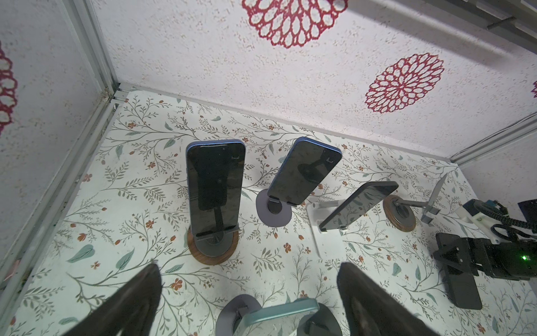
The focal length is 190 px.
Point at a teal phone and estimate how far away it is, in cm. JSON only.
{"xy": [275, 321], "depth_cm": 16.2}
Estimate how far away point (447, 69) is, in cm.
46.0
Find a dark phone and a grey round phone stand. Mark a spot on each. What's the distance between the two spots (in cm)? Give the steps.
Dark phone: pixel (215, 159), depth ~ 22.2 cm
Grey round phone stand: pixel (275, 212), depth ~ 40.4 cm
Offset in the image plane ~ 13.7 cm
Depth offset = 40.4 - 22.2 = 18.2 cm
Straight-line distance = sqrt(offset in the image plane**2 + depth offset**2) = sqrt(13.7**2 + 18.2**2) = 22.8 cm
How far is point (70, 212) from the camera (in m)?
0.309
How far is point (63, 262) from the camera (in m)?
0.278
